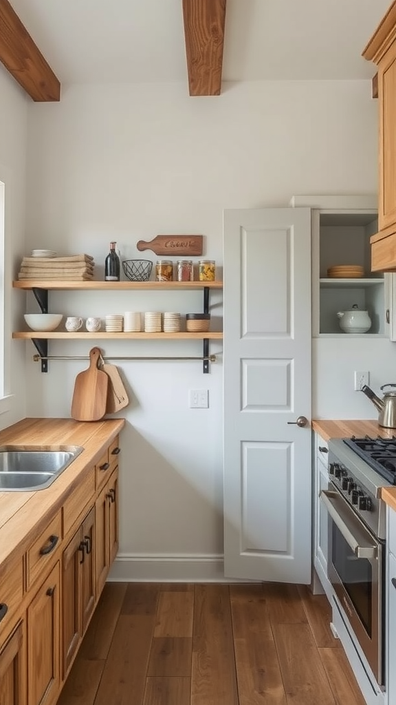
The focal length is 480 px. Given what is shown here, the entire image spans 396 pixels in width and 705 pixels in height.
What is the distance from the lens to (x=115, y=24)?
220cm

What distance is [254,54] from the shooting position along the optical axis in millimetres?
2432

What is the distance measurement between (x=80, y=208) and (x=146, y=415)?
123cm

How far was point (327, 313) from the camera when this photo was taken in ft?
9.07

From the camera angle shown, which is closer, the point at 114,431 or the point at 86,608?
the point at 86,608

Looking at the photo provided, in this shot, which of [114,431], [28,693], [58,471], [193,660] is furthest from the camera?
[114,431]

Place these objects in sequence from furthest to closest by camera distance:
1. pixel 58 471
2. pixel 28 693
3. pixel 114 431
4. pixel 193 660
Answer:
pixel 114 431
pixel 193 660
pixel 58 471
pixel 28 693

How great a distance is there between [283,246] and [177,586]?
1943 mm

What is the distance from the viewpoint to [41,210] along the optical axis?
274 centimetres

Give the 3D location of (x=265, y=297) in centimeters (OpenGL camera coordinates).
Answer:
(35, 29, -249)

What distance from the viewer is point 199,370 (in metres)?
2.72

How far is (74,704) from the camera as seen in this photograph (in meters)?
1.83

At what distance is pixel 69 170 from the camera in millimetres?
2734

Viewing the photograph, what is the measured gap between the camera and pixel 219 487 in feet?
8.93

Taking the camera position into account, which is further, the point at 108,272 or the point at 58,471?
the point at 108,272

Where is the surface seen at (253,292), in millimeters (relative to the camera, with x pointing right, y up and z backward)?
(286, 307, -2488)

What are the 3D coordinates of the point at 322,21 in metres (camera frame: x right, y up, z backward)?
(0.56, 1.49, -2.17)

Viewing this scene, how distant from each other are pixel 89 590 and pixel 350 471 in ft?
3.95

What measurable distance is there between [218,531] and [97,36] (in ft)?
8.61

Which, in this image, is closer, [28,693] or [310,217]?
[28,693]

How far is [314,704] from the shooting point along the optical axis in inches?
71.7

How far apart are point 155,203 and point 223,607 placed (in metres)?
2.20

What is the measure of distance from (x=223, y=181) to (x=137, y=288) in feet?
2.59
